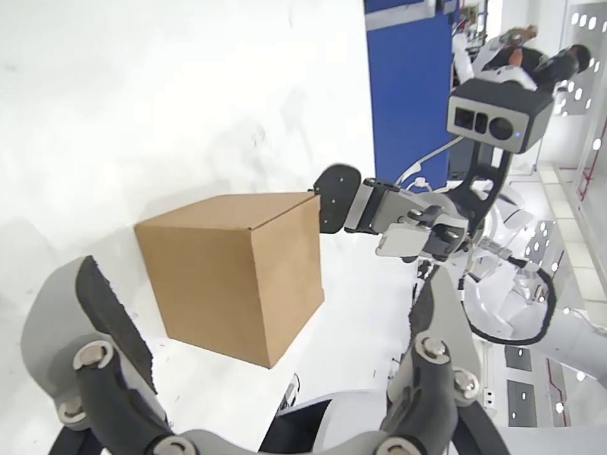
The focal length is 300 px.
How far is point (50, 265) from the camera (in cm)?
13.4
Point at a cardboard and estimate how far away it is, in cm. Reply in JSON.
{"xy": [233, 267], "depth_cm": 15.0}
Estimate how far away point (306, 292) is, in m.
0.192
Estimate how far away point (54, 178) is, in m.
0.131
